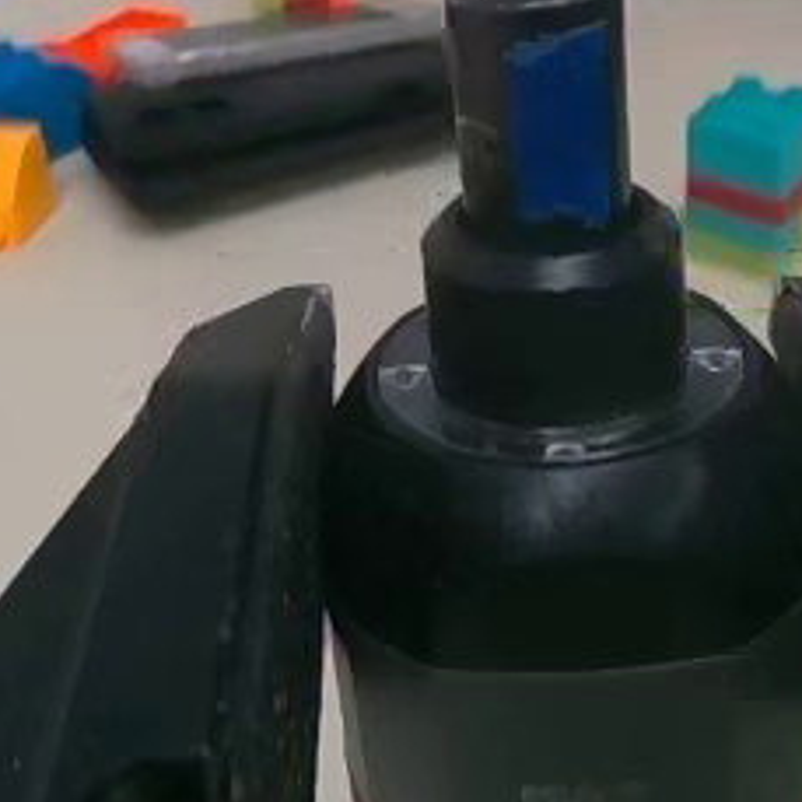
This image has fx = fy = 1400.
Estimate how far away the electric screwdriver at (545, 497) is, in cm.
8.8
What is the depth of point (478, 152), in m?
0.084
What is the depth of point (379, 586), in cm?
8.6
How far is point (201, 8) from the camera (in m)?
0.679
